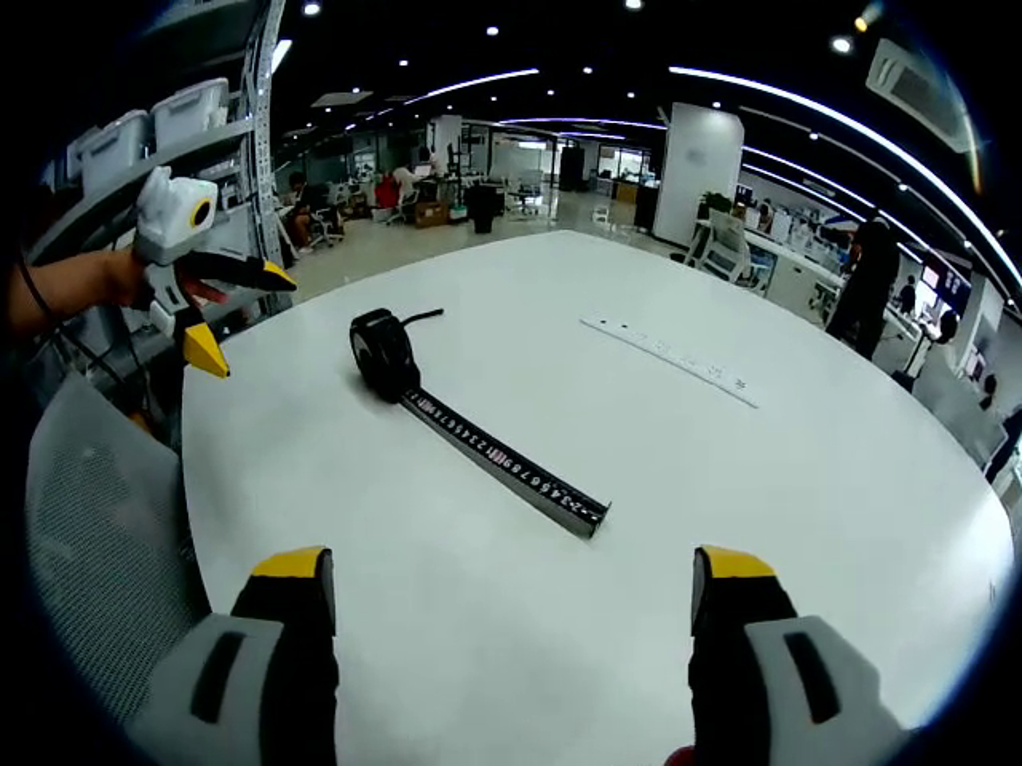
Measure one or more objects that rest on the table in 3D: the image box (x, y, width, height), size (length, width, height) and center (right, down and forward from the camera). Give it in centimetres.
1. black tape measure: [350, 310, 258, 228]; [28.7, 6.5, 7.9]; [-4.0, 1.9, 28.7] cm

